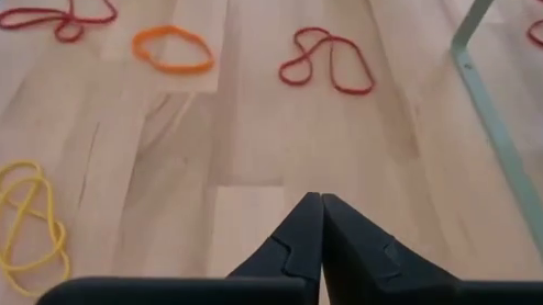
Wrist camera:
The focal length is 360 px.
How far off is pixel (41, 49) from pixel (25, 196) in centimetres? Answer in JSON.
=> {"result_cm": 13.3}
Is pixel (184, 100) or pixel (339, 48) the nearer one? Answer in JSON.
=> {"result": "pixel (184, 100)"}
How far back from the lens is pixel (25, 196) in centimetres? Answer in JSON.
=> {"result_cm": 20.9}
